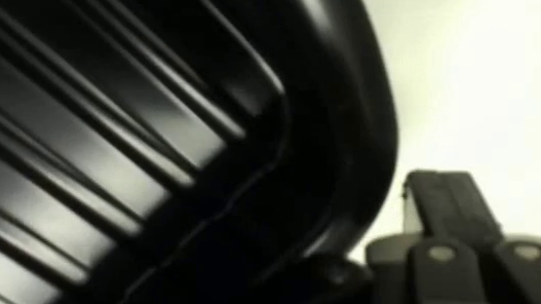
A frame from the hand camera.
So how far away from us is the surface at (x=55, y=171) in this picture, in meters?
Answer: 0.170
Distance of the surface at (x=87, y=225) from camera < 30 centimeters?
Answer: yes
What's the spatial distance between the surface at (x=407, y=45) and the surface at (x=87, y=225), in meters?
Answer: 0.087
